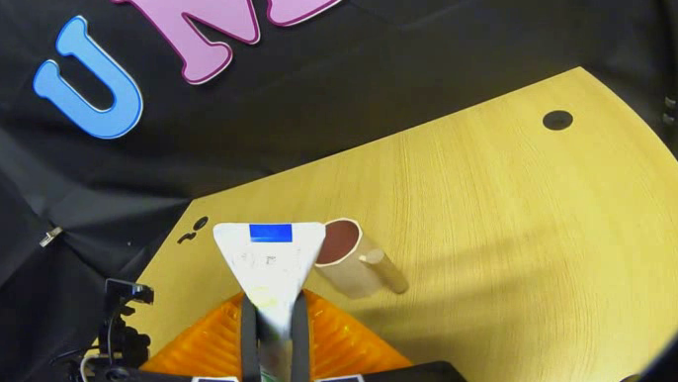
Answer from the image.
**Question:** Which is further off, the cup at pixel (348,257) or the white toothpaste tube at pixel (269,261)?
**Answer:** The cup

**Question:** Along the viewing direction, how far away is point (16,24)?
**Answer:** About 34.1 cm

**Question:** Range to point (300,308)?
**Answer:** About 12.3 cm

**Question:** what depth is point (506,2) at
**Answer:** About 41.9 cm

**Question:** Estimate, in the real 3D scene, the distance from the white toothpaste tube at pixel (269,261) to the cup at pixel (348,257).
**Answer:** About 23.2 cm

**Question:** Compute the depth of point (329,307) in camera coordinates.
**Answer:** About 12.8 cm

